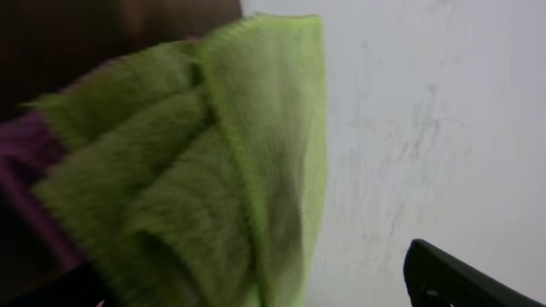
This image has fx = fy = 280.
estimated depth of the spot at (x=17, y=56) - 84 mm.
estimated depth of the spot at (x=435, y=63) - 219 mm.
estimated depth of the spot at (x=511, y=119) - 234 mm.
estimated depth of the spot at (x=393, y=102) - 247 mm.
